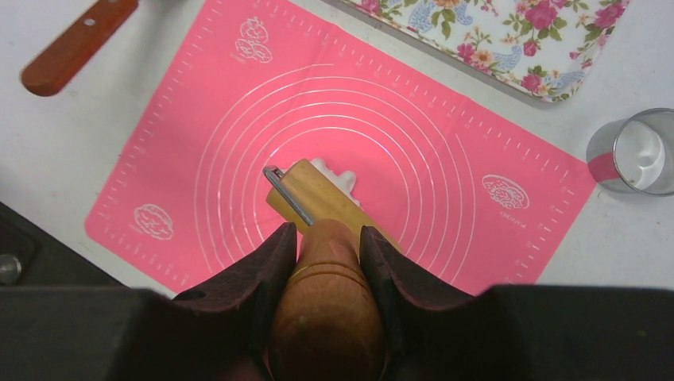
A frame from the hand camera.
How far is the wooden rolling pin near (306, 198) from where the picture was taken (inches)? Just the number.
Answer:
8.2
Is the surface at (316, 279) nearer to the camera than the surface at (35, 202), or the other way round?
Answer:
surface at (316, 279)
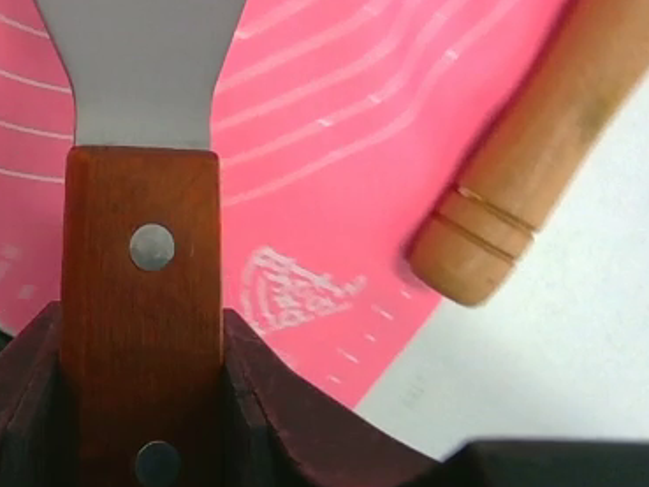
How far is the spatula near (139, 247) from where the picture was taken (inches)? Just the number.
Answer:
4.3
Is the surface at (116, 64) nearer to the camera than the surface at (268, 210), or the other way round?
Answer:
surface at (116, 64)
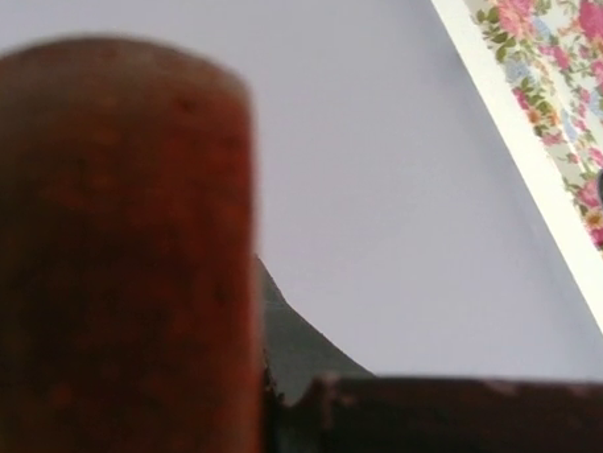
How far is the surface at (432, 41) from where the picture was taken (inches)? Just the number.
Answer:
25.4
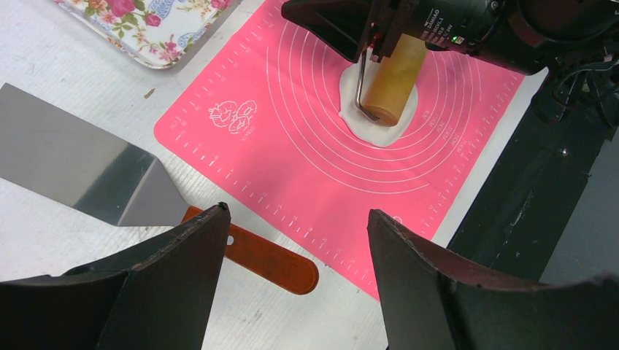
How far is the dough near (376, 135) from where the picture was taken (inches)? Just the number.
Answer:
13.5
